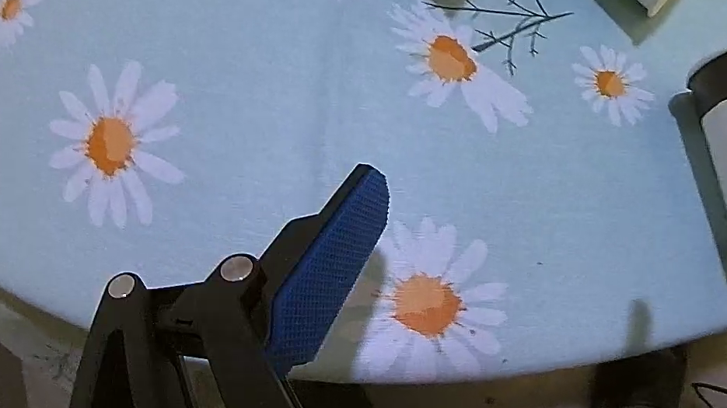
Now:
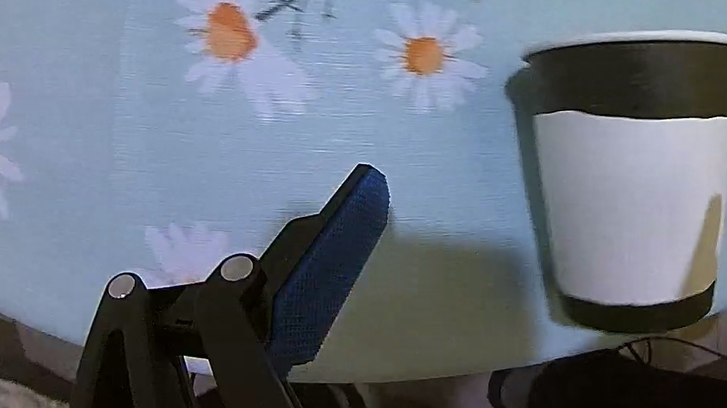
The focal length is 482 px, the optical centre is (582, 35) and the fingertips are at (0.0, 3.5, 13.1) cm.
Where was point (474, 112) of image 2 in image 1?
[651, 125]
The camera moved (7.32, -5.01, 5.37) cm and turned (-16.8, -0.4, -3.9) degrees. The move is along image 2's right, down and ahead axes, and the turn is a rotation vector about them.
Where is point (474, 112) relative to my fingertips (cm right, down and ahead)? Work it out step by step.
In image 1: (651, 125)
Lens distortion: small
Without the rotation = (651, 125) rotated by (16.8, 0.4, 3.9) degrees = (652, -13)
Parallax in x = 652 - 474 = 178 px
Pixels from centre = 652 - 582 = 70 px
Depth = (focal length · move right - pixels from centre · move ahead) / parallax = (482 · 7.32 - 70 · 5.37) / 178 = (3528.24 - 375.9) / 178 = 3152.34 / 178 = 17.7 cm
Right of the camera = (x - centre x) · depth / focal length = (474 - 582) · 17.7 / 482 = -4.0 cm
Down from the camera = (y - centre y) · depth / focal length = (112 - 35) · 17.7 / 482 = 2.8 cm
Offset = (right, down, depth) - fingertips = (-4.0, 2.8, 17.7) - (0.0, 3.5, 13.1) = (-4.0, -0.7, 4.6) cm
Between the fingers? no
